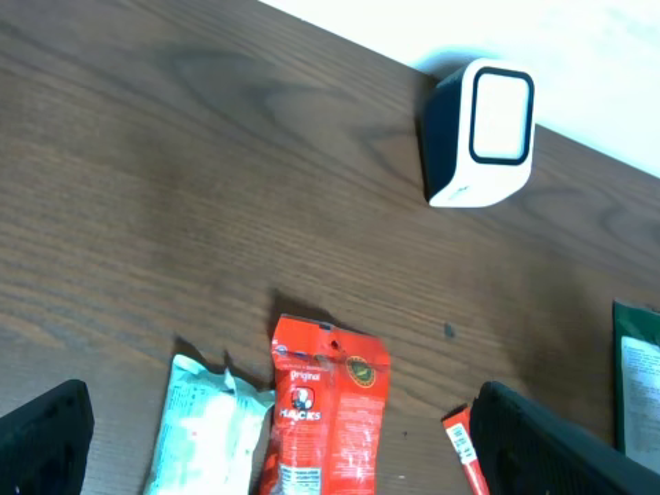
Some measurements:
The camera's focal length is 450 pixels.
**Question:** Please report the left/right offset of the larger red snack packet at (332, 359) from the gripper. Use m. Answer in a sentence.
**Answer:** The sideways correction needed to align the end effector with the larger red snack packet at (332, 359) is 0.043 meters to the right.

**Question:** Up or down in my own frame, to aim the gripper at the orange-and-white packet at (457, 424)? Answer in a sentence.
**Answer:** For pointing at the orange-and-white packet at (457, 424), the required vertical shift in the gripper's own frame is down.

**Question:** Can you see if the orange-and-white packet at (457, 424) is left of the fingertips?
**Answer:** no

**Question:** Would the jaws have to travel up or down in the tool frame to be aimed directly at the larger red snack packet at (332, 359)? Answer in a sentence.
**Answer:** In the gripper's own frame, the vertical direction toward the larger red snack packet at (332, 359) is down.

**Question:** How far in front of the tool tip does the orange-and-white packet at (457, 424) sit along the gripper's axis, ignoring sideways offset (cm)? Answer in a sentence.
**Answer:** In the pointing direction, the distance still to close between the jaws and the orange-and-white packet at (457, 424) is 22.7 centimeters.

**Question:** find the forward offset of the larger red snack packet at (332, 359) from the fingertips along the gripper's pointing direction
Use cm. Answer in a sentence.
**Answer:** To be level with the larger red snack packet at (332, 359), the gripper must still advance 20.8 centimeters.

